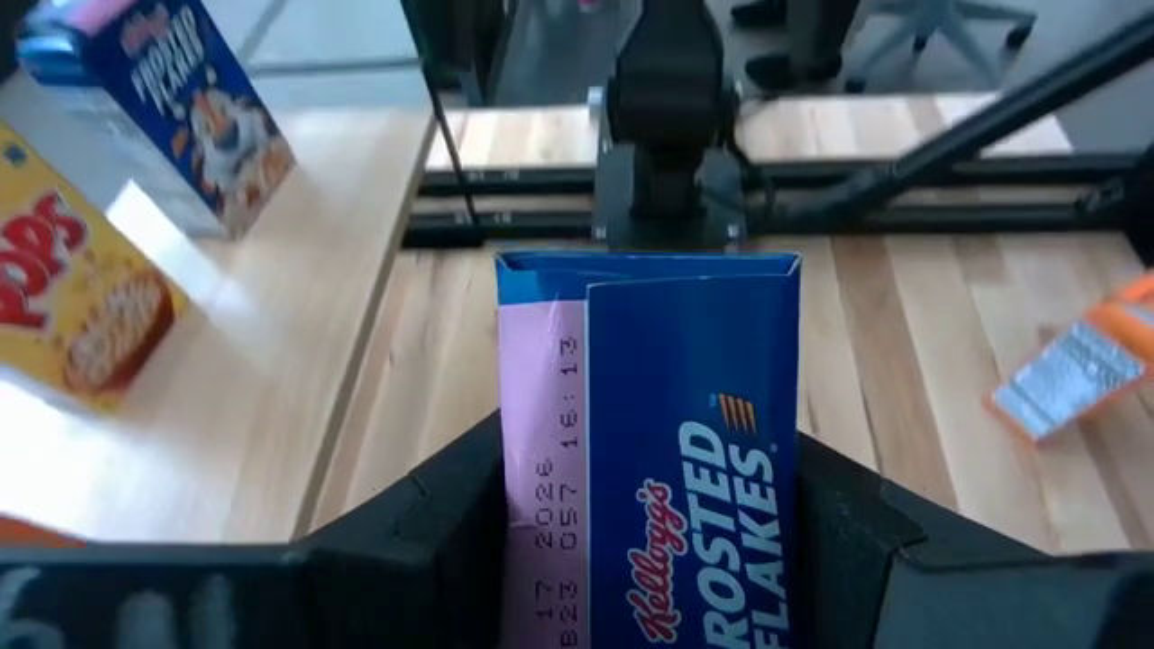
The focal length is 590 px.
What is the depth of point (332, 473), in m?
0.415
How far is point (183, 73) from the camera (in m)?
0.289
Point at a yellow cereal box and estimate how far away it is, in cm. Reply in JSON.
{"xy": [91, 303], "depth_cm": 26.4}
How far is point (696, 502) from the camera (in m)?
0.071
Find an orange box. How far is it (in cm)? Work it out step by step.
Pixel: (1091, 363)
Edges: (1064, 331), (1111, 397)
Apparent span = √((1111 − 1064)² + (397 − 331)²) = 81 px
Actual span ≈ 4.2 cm
Depth = focal length × actual span ÷ apparent span = 590 × 4.2 ÷ 81 = 30.6 cm
